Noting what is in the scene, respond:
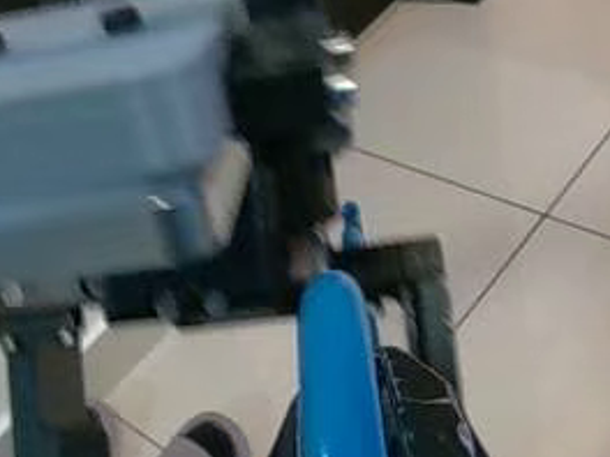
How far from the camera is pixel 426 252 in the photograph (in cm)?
19.2

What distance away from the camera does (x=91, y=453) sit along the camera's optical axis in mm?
189

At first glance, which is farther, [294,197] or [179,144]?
[294,197]

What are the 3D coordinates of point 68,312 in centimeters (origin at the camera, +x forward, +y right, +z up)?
(18.2, -4.6, -1.6)

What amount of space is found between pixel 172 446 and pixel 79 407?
2.257 ft

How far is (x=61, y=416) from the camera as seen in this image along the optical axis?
185 mm

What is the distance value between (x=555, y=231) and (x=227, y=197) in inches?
37.76

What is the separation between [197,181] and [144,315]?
6.0cm

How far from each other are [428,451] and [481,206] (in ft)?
3.458

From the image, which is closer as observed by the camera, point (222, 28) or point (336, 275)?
point (336, 275)

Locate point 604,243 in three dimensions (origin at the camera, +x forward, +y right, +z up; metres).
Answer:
(1.018, 0.319, -0.015)

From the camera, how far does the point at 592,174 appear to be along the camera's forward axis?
3.592 ft

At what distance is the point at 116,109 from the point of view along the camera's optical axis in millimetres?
116

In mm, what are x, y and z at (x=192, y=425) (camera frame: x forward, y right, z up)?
(871, -106, -183)

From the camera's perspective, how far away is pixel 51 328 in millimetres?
181

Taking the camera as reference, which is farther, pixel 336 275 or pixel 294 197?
pixel 294 197

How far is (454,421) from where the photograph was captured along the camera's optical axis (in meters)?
0.087

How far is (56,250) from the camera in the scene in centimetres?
12.6

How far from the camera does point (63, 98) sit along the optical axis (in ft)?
0.376
